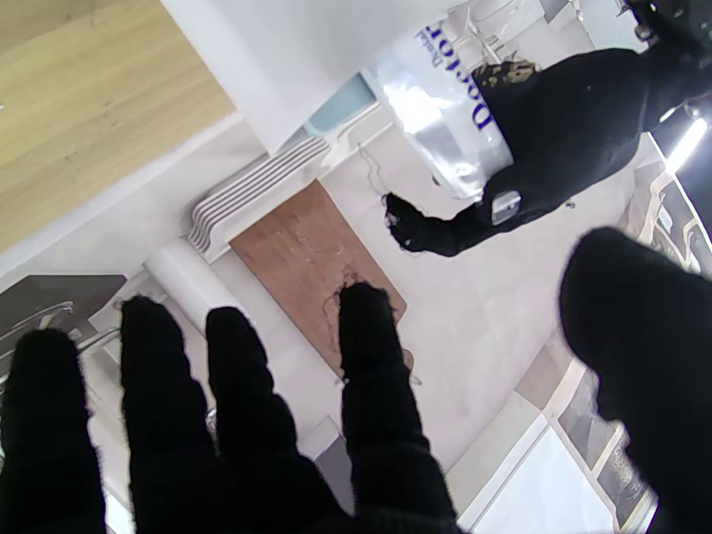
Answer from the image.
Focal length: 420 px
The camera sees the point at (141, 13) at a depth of 231 mm.
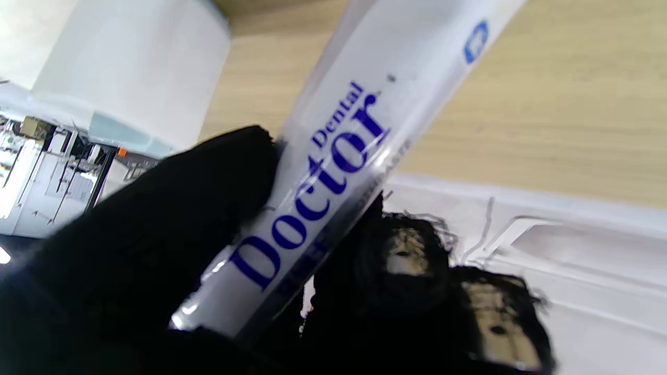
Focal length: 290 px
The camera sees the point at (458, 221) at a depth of 447 mm.
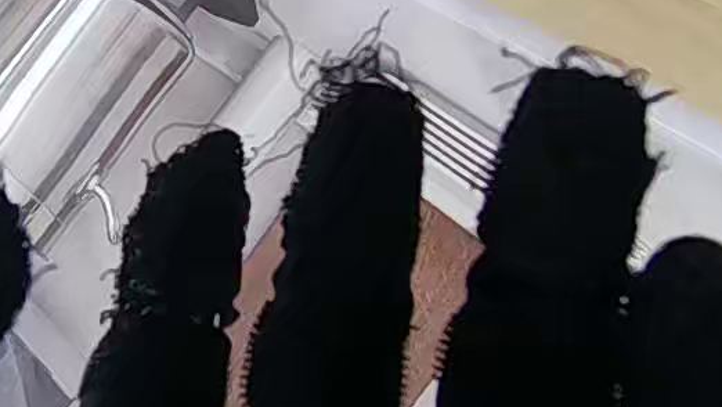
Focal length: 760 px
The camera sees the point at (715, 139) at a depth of 479 mm.
